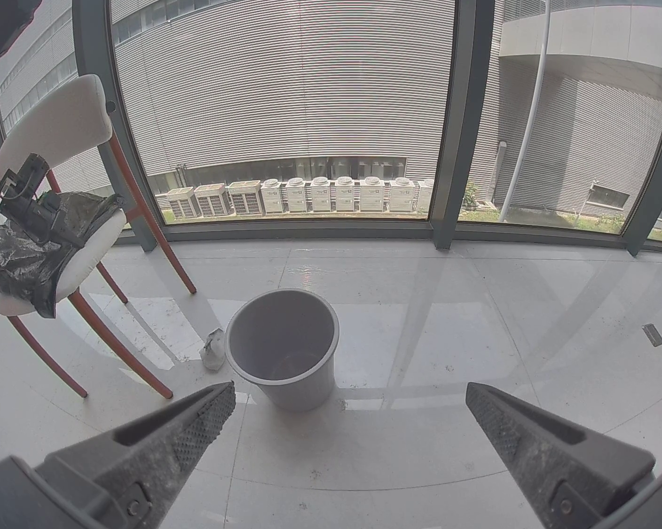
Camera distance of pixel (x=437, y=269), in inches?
35.6 in
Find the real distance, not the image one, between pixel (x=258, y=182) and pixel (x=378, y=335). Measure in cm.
80.4 cm
